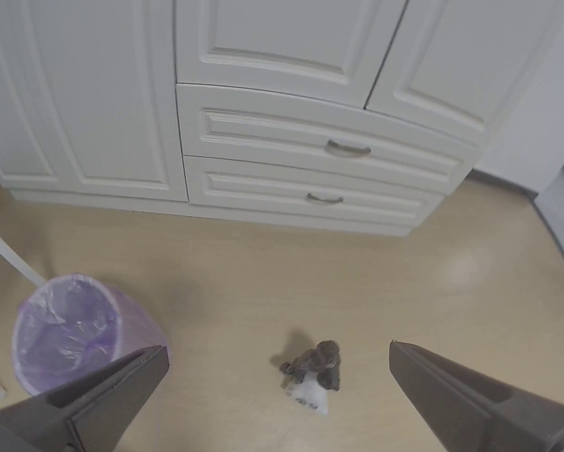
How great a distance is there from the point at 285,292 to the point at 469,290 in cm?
75.0

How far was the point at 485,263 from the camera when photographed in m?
0.910

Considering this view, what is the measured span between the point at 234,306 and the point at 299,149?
436mm

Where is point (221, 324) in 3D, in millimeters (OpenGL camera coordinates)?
(-154, -254, -585)

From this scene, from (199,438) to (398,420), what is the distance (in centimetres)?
49.8

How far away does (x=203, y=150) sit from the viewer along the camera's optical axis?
551 millimetres

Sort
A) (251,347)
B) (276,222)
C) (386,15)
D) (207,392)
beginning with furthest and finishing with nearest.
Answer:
(276,222)
(251,347)
(207,392)
(386,15)

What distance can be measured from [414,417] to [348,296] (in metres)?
0.400

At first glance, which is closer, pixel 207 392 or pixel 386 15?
pixel 386 15

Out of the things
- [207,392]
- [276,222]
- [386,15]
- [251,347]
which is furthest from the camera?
[276,222]

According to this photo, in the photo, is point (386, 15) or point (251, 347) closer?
point (386, 15)

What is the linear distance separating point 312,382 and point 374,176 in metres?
0.529

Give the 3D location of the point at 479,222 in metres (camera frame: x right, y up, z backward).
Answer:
(1.065, 0.020, -1.088)

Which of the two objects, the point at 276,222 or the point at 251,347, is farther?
the point at 276,222

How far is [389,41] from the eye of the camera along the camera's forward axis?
1.193 feet

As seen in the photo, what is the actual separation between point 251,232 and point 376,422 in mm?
655

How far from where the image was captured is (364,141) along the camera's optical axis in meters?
0.538

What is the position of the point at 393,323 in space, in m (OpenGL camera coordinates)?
(0.342, -0.295, -0.672)

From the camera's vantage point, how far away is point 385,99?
45.8cm

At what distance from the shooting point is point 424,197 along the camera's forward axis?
701 mm

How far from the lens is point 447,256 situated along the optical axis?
2.906ft

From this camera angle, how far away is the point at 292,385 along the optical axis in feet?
1.590

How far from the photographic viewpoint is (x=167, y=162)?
0.578 m
